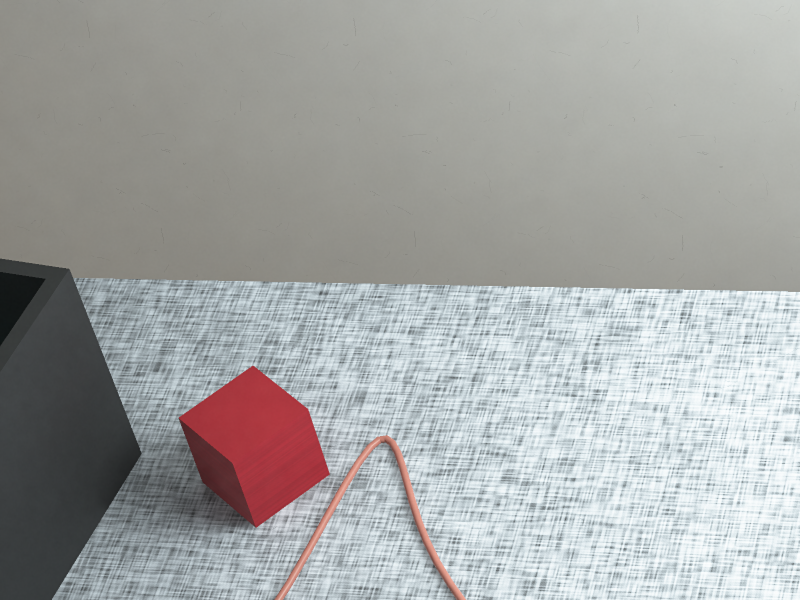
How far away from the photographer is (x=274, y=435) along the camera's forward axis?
1.36 meters

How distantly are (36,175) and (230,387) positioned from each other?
44.2 cm

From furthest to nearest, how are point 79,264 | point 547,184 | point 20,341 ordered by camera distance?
1. point 79,264
2. point 547,184
3. point 20,341

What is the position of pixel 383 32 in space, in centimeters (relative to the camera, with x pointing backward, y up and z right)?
(-164.5, 14.4, -0.9)

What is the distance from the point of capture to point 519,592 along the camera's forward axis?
4.328 feet

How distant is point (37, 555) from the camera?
1359 mm

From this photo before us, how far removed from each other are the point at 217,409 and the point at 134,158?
1.348 feet

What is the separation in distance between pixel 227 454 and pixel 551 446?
0.15 metres

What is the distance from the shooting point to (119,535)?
1.40m

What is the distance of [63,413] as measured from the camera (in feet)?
4.47

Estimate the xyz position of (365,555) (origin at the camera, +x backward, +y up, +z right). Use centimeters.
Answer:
(-135.4, -11.3, -1.5)

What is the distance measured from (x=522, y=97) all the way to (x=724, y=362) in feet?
1.00

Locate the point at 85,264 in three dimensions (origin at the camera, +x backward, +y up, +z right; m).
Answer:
(-1.837, 0.021, -0.189)

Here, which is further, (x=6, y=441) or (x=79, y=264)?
(x=79, y=264)

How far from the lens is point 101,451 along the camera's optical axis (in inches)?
55.04

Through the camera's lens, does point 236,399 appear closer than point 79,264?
Yes

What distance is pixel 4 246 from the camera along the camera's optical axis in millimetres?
1844

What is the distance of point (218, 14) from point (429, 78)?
0.12 meters

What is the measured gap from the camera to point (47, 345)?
1344 mm

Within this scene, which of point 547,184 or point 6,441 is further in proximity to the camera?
point 547,184

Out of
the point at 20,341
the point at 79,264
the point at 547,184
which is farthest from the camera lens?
the point at 79,264

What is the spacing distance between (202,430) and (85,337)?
0.07 meters

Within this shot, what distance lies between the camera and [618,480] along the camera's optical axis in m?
1.35
